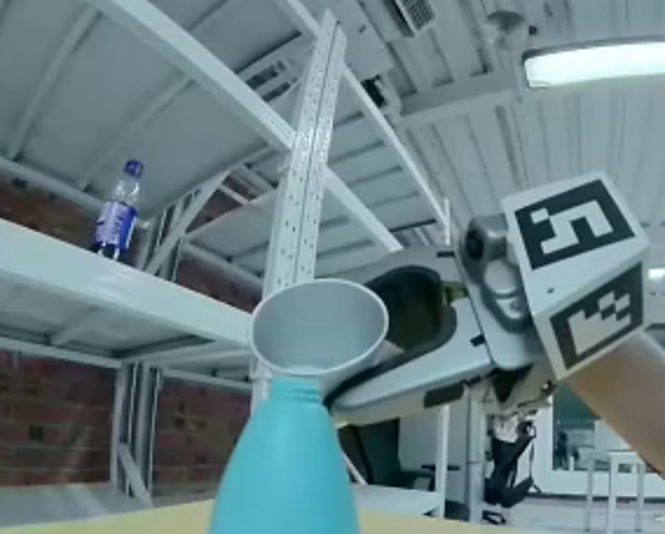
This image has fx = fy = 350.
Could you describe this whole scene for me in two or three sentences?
A grey cup-like object is held by a gripper right above the neck of a turquoise bottle, beside a white cube with black-and-white square markers. Behind them are tall pale metal shelves, with a blue-labelled plastic bottle standing on one at the left. The room has brick walls, a ribbed pale ceiling and a bright ceiling light.
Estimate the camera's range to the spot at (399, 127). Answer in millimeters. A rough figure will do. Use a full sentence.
The spot at (399, 127) has a depth from the camera of 2127 millimeters.
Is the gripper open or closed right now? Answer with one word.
Closed
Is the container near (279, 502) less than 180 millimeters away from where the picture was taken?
yes
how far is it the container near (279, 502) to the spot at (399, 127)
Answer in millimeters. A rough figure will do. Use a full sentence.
The segment joining the container near (279, 502) and the spot at (399, 127) has a length of 2242 millimeters.
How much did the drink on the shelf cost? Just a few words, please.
Can't tell from the photo.
